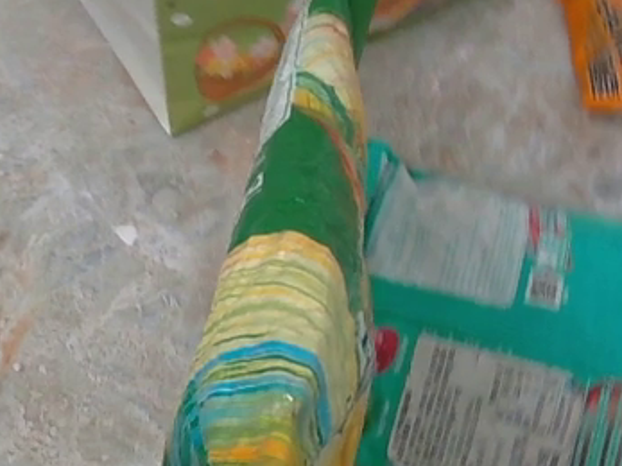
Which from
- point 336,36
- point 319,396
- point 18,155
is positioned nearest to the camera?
point 319,396

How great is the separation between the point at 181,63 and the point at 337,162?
0.193m

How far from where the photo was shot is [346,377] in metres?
0.103

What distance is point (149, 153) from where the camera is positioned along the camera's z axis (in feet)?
1.069

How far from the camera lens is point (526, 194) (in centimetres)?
32.4

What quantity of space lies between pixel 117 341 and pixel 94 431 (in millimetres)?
38

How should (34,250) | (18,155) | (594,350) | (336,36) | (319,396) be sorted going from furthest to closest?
(18,155) → (34,250) → (594,350) → (336,36) → (319,396)

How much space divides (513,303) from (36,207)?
0.206 m

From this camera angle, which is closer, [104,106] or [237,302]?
[237,302]

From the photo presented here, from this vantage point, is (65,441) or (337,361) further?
(65,441)

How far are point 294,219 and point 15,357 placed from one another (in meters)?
0.213

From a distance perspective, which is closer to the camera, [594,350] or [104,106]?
[594,350]

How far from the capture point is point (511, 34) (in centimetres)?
37.2

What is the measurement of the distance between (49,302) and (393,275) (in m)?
0.142

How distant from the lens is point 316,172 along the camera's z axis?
11.2 centimetres

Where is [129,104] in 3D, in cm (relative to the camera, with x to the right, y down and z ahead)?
(-8.8, -6.2, 34.0)

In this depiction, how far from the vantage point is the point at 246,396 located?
8.7 centimetres

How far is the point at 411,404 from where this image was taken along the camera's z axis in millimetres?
251

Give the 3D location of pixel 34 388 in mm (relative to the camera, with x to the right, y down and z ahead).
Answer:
(-110, 62, 266)

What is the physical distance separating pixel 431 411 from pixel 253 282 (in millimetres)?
170

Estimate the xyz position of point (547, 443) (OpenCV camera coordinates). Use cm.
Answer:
(8.0, 7.2, 24.5)

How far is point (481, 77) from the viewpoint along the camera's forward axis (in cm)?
35.7

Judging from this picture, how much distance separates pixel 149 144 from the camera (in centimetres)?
32.8
